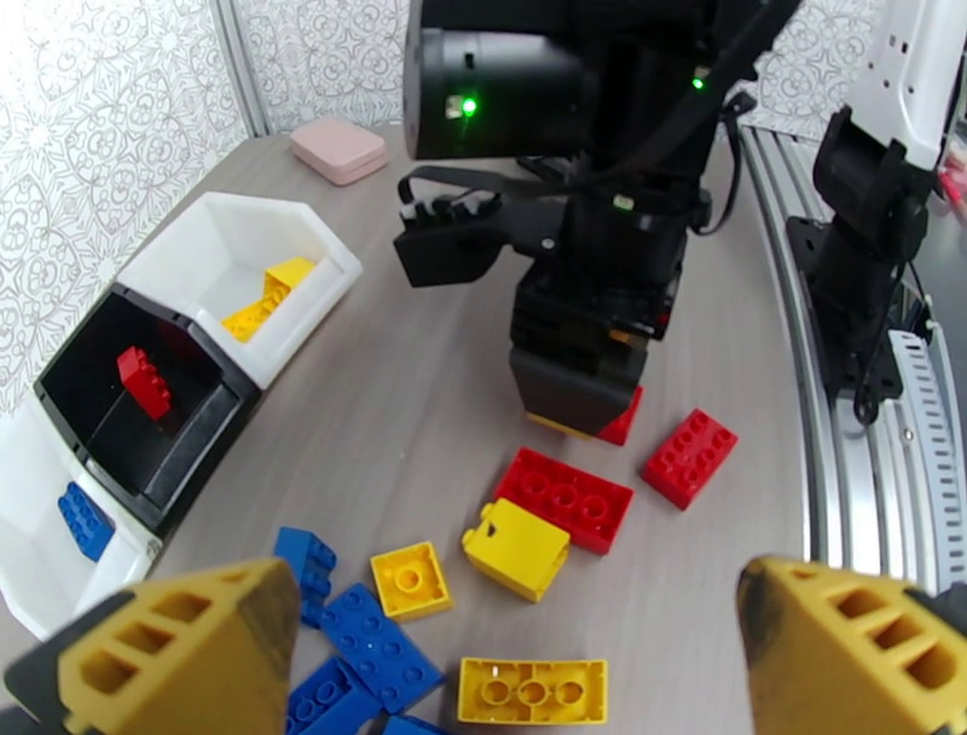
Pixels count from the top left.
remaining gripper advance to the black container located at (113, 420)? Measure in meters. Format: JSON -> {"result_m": 0.194}
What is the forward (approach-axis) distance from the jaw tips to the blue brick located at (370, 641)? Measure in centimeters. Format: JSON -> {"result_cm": 5.7}
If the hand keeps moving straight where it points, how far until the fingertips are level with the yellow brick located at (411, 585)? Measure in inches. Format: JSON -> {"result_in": 3.4}
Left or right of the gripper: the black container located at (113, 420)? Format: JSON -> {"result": "left"}
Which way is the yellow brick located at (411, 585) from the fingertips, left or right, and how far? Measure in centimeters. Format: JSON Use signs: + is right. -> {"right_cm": -4.8}
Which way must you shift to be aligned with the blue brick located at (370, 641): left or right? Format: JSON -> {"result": "left"}
